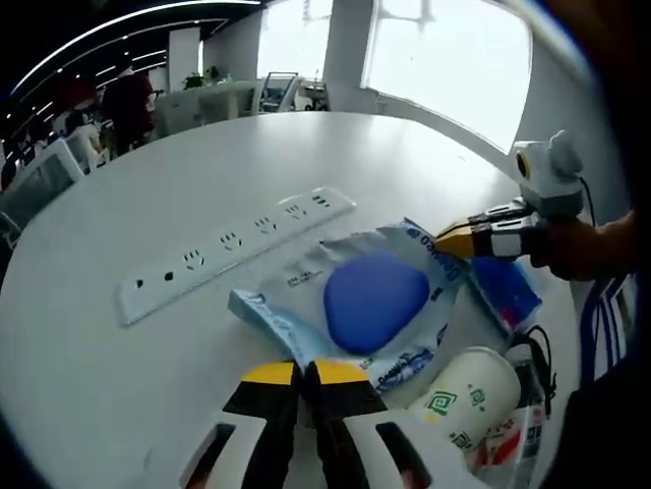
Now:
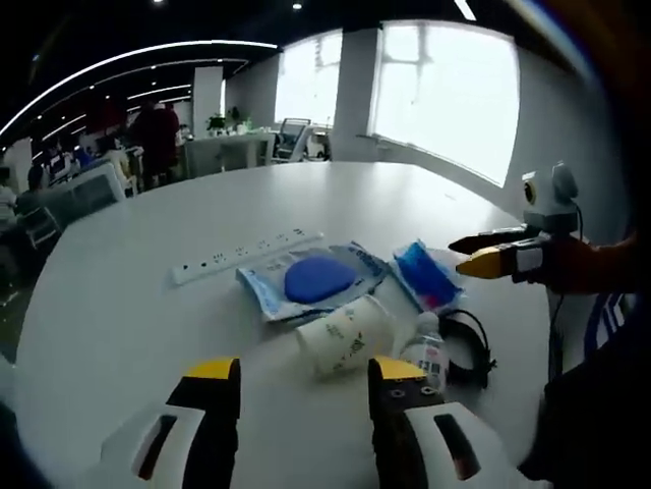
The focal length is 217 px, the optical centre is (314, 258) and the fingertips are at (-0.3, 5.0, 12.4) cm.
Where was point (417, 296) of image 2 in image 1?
[495, 310]
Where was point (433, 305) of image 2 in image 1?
[511, 321]
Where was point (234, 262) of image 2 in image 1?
[222, 265]
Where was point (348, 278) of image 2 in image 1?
[421, 290]
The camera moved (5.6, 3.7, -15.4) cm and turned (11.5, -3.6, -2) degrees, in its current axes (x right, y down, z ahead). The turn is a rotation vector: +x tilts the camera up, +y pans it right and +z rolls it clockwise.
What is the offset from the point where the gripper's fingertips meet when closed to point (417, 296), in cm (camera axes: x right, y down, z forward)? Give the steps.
Match in image 1: (495, 310)
Lens distortion: too large to triangulate
Depth by eye ≈ 29.8 cm
Right of the camera ≈ 15.5 cm
Down from the camera ≈ 5.8 cm
From the fingertips = (right, down, depth) − fingertips = (15.5, 5.8, 29.8) − (-0.3, 5.0, 12.4) = (15.8, 0.8, 17.4) cm
Is that point where the fingertips would close? no
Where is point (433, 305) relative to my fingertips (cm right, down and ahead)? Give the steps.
Match in image 1: (511, 321)
Lens distortion: too large to triangulate
Depth by eye ≈ 28.4 cm
Right of the camera ≈ 17.8 cm
Down from the camera ≈ 6.9 cm
From the fingertips = (right, down, depth) − fingertips = (17.8, 6.9, 28.4) − (-0.3, 5.0, 12.4) = (18.1, 1.9, 16.0) cm
Is that point where the fingertips would close? no
